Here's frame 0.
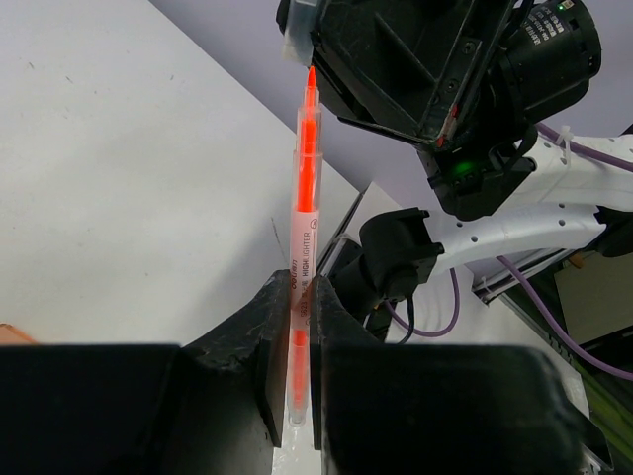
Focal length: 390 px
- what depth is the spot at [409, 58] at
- That's 157 mm.
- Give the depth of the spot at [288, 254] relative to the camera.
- The camera is 506 mm from the spot at [288, 254].
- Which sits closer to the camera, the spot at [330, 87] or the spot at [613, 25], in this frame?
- The spot at [330, 87].
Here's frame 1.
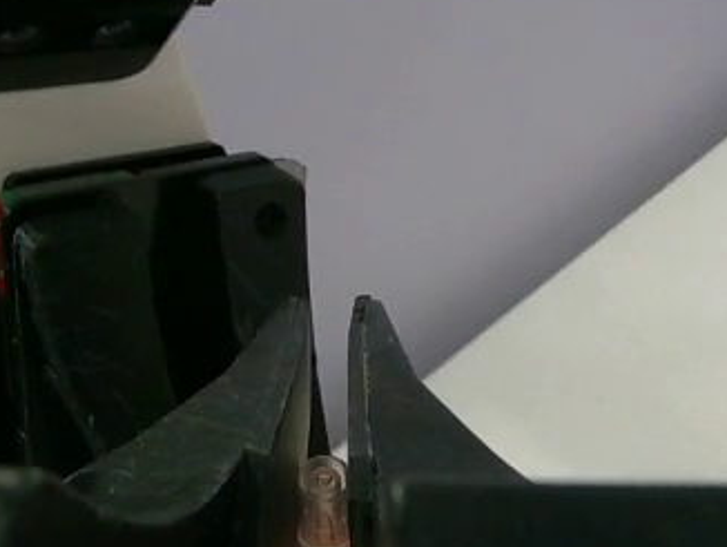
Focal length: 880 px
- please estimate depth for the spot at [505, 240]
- It's about 809 mm away.
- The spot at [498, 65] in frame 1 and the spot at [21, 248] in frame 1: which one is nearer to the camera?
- That's the spot at [21, 248] in frame 1.
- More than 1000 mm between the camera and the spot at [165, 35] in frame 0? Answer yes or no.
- No.
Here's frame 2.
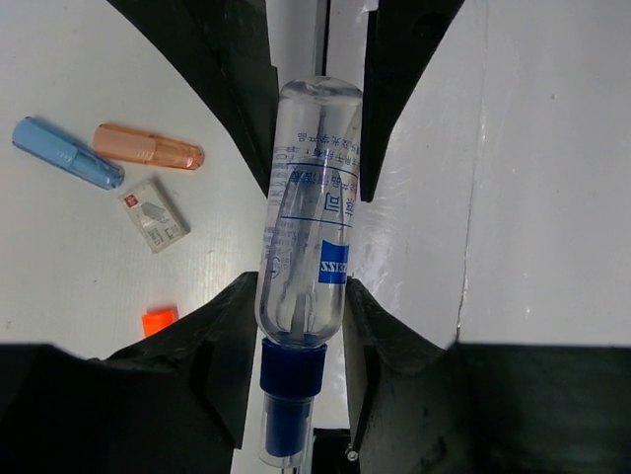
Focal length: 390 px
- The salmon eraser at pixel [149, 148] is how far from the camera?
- Roughly 315 mm.
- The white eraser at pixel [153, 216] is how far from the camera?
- Roughly 315 mm.
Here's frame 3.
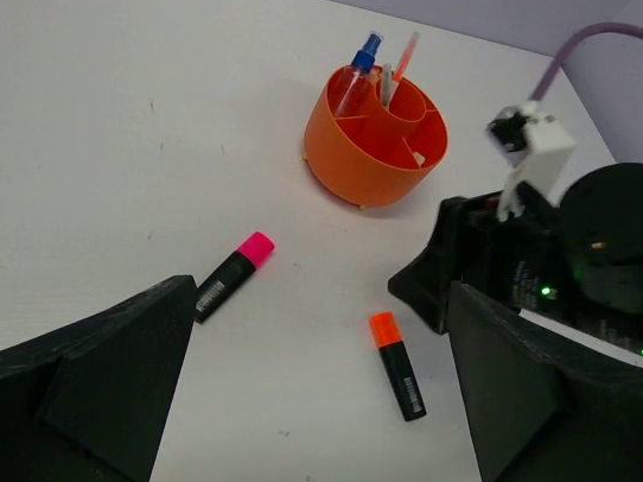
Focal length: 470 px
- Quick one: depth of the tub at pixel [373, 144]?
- Estimated at 491 mm.
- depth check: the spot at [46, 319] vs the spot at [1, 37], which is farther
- The spot at [1, 37], I'd say.
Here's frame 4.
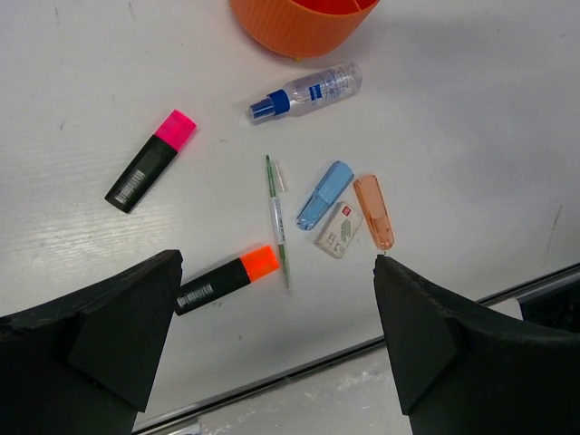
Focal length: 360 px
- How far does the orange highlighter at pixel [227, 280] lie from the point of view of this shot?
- 329 mm or so.
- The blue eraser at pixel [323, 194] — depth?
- The depth is 372 mm.
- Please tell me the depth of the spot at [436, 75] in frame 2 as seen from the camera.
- The spot at [436, 75] in frame 2 sits about 352 mm away.
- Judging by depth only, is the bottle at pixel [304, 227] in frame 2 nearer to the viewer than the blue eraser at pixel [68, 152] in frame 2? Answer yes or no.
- Yes.
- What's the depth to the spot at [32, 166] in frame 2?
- I'd estimate 314 mm.
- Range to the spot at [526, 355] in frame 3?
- Estimated at 85 mm.
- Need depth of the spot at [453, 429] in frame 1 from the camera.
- Close to 92 mm.
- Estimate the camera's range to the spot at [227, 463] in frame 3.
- 367 mm from the camera.
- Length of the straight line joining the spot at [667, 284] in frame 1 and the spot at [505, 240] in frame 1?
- I'd say 212 mm.
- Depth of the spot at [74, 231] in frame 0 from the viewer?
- Around 357 mm.
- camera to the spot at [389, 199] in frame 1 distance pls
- I'd say 767 mm.
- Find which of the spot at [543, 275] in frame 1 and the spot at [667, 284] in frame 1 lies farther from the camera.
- The spot at [543, 275] in frame 1 is further.
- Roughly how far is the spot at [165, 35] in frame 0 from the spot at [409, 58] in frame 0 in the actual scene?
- The distance is about 603 mm.
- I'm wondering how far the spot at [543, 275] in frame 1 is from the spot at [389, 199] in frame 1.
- My estimate is 172 mm.
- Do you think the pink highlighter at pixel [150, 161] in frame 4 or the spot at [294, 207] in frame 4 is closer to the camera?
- Should be the pink highlighter at pixel [150, 161] in frame 4.
